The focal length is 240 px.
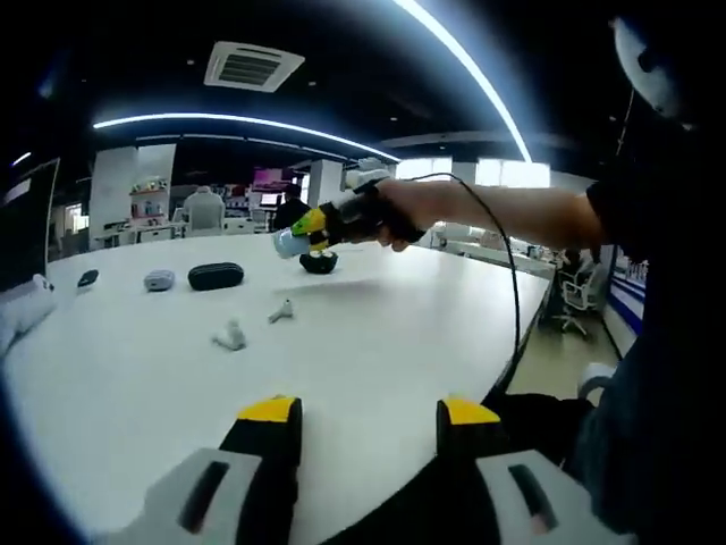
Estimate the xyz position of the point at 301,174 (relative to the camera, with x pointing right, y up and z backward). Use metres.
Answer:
(-1.919, 3.209, -6.161)

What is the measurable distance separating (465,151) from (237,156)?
5581 mm

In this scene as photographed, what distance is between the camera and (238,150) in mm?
4619

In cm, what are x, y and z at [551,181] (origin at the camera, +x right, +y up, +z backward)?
(351.6, 200.7, -323.5)

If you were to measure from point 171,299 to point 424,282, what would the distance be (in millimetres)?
423

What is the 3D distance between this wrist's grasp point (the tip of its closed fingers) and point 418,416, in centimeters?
4.4

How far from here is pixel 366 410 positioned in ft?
0.430

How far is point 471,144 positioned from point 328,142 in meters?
3.248

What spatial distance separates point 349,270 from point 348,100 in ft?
12.133

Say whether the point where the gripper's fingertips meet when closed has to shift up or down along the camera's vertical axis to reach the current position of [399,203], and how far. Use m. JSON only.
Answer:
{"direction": "up", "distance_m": 0.168}

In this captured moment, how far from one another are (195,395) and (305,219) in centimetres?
24.4

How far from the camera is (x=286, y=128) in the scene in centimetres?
392.9

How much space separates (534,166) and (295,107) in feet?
14.871

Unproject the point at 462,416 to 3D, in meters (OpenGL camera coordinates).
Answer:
(0.041, -0.057, -0.088)

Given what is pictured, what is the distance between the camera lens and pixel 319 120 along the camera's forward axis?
358.7cm

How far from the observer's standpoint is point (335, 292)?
0.339m

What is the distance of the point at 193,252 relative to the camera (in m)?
0.531

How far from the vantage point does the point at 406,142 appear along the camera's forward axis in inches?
171.01

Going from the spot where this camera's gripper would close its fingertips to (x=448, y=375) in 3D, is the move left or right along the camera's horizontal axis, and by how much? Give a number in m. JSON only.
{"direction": "right", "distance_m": 0.066}

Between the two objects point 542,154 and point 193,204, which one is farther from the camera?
point 542,154

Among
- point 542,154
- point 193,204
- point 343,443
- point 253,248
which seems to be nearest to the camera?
point 343,443

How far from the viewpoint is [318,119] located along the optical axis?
354.1cm

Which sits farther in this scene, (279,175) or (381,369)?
(279,175)

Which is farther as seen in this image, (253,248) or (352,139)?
(352,139)

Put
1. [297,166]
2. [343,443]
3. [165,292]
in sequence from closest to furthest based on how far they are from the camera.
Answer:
[343,443]
[165,292]
[297,166]

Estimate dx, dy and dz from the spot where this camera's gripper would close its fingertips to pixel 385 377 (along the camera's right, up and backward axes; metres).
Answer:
(0.015, -0.016, -0.041)

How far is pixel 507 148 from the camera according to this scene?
353.6 cm
